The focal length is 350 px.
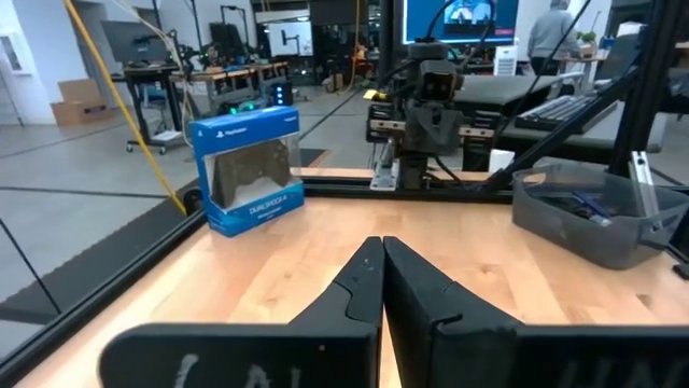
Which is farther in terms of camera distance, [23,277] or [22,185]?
[22,185]

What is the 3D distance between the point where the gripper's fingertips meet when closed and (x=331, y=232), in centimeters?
47.3

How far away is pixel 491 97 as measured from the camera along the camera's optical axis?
3.083ft

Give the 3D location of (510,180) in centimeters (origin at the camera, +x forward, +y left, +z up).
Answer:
(64.7, -30.5, 3.2)

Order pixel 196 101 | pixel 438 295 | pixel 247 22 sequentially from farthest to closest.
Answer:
pixel 247 22, pixel 196 101, pixel 438 295

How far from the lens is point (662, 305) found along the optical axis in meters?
0.392

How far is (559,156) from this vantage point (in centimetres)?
82.1

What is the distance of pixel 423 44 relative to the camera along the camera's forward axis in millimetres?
509

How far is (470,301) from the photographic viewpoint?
0.066m

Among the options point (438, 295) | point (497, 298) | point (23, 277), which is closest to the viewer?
point (438, 295)

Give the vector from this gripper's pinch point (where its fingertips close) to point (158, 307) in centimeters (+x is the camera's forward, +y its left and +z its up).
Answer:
(31.1, 23.9, -11.4)

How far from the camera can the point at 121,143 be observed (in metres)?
4.700

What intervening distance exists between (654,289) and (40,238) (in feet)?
10.339

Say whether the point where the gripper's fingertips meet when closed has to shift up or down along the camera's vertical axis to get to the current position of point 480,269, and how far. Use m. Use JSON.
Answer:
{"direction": "down", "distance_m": 0.078}

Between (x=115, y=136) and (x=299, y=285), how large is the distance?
5.781 metres

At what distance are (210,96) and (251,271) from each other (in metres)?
4.745

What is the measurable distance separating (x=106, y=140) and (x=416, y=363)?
6014mm

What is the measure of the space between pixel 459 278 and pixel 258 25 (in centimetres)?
587.6

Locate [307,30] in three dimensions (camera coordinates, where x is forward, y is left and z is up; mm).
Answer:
(5489, 628, 2637)

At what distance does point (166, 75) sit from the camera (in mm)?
4070

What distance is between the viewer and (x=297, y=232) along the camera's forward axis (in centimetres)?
58.3

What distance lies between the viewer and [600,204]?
564 millimetres

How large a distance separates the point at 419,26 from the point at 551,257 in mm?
819

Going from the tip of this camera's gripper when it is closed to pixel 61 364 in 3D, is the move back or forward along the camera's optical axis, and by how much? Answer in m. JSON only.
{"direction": "forward", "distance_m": 0.237}

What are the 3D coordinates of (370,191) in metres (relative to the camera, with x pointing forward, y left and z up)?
(0.691, -0.047, 0.013)

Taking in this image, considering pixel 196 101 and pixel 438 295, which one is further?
pixel 196 101

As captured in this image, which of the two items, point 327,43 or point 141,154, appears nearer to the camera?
point 141,154
